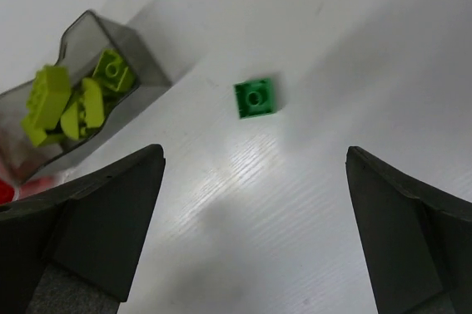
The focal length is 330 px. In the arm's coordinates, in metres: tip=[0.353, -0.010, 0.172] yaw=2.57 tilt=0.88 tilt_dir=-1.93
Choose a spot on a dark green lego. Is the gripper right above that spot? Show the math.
Dark green lego: pixel (255, 97)
Going straight down, the gripper lands at: (302, 129)
Error right in the picture ≈ -0.041 m
Error up in the picture ≈ 0.029 m
Picture right, in the arm's axes = (cos(yaw), sin(yaw)) = (cos(2.57), sin(2.57)) = (-0.841, 0.541)
Picture up, in the arm's axes = (-sin(yaw), cos(yaw)) = (-0.541, -0.841)
Move = error right × picture right + error up × picture up = -0.041 × (-0.841, 0.541) + 0.029 × (-0.541, -0.841) = (0.019, -0.047) m
New position = tip + move = (0.353, -0.010) + (0.019, -0.047) = (0.372, -0.057) m
Distance to move = √(0.019² + (-0.047)²) = 0.051 m
Lined up (within 0.02 m)? 0.051 ≥ 0.02, so no
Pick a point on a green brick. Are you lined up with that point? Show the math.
Green brick: pixel (51, 93)
Going straight down, the gripper lands at: (302, 129)
Error right in the picture ≈ -0.212 m
Error up in the picture ≈ 0.031 m
Picture right, in the arm's axes = (cos(yaw), sin(yaw)) = (cos(2.57), sin(2.57)) = (-0.841, 0.541)
Picture up, in the arm's axes = (-sin(yaw), cos(yaw)) = (-0.541, -0.841)
Move = error right × picture right + error up × picture up = -0.212 × (-0.841, 0.541) + 0.031 × (-0.541, -0.841) = (0.162, -0.141) m
New position = tip + move = (0.353, -0.010) + (0.162, -0.141) = (0.515, -0.151) m
Distance to move = √(0.162² + (-0.141)²) = 0.215 m
Lined up (within 0.02 m)? 0.215 ≥ 0.02, so no
